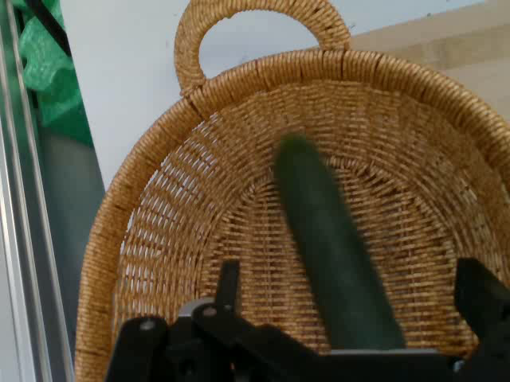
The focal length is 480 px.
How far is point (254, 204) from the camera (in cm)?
34.1
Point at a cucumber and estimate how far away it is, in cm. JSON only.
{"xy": [347, 290], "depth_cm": 25.9}
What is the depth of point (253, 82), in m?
0.294
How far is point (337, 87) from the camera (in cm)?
28.7
